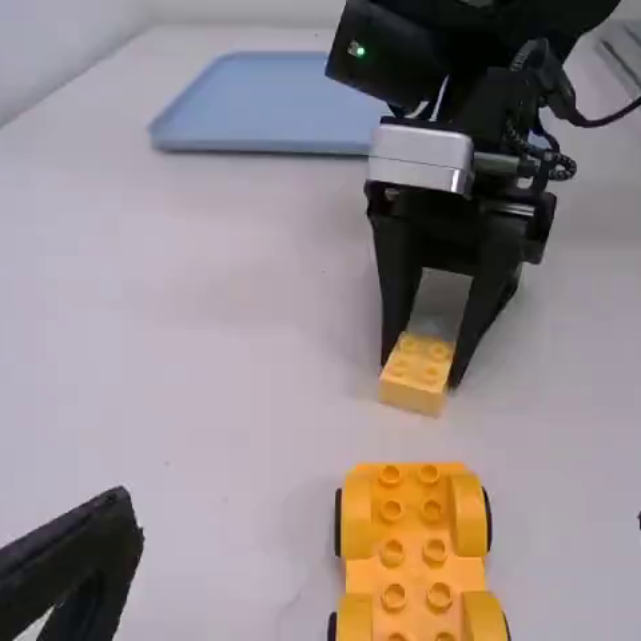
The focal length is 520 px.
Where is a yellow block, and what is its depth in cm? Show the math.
Pixel: (414, 374)
Edge pixels: (407, 409), (426, 338)
Size in the image = √((426 - 407)² + (409 - 338)²) = 73 px
True size ≈ 3.9 cm
Depth = focal length · true size / size in the image = 520 · 3.9 / 73 = 27.8 cm
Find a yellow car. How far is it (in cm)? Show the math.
Pixel: (411, 537)
Edge pixels: (335, 552), (486, 552)
Size in the image = 486 - 335 = 151 px
True size ≈ 5.7 cm
Depth = focal length · true size / size in the image = 520 · 5.7 / 151 = 19.6 cm
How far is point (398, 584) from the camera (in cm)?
18.5
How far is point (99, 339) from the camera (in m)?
0.304
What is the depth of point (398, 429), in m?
0.264
